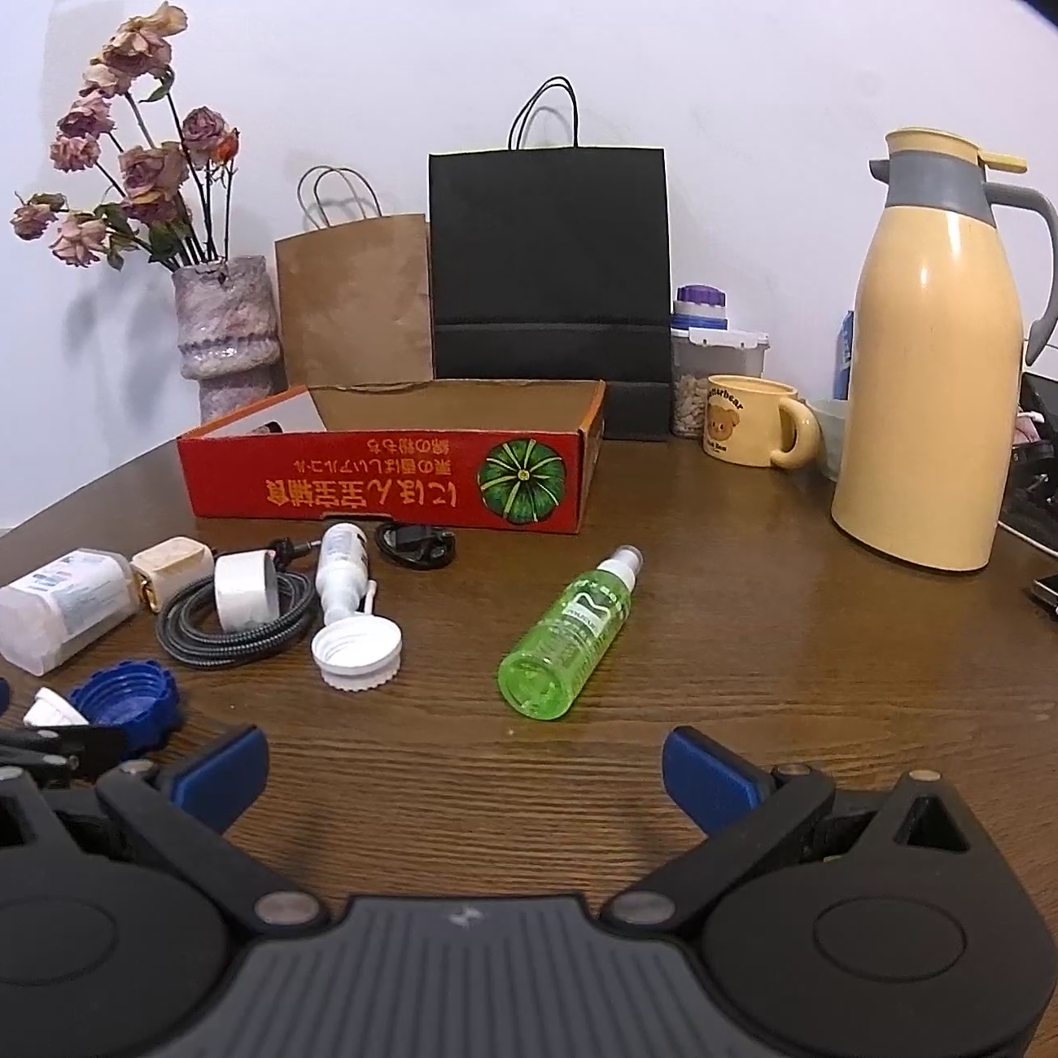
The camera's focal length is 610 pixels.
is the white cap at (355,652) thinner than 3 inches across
Yes.

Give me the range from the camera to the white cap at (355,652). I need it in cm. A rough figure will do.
26 centimeters, roughly.

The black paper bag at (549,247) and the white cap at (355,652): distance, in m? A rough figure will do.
I'd say 0.50 meters.

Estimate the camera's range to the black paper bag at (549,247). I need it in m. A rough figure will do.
The camera is 0.56 meters from the black paper bag at (549,247).

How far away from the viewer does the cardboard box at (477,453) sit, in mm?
That's 394 millimeters.

